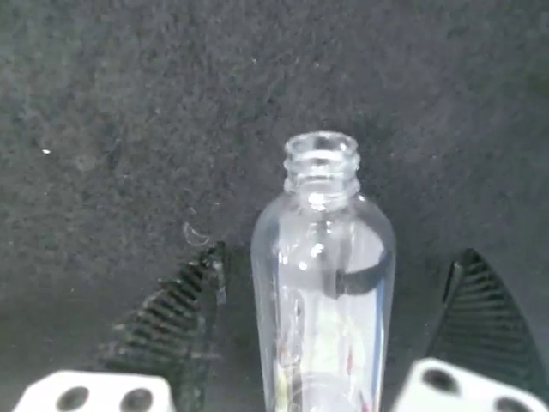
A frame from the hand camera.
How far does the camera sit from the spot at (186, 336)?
9.2 cm

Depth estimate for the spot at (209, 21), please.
10.4 cm

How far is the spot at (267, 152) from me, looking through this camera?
12.0 cm

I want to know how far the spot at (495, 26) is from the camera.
10.9 cm

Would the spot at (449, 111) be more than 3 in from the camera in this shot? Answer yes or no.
yes

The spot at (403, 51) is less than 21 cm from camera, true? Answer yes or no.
yes

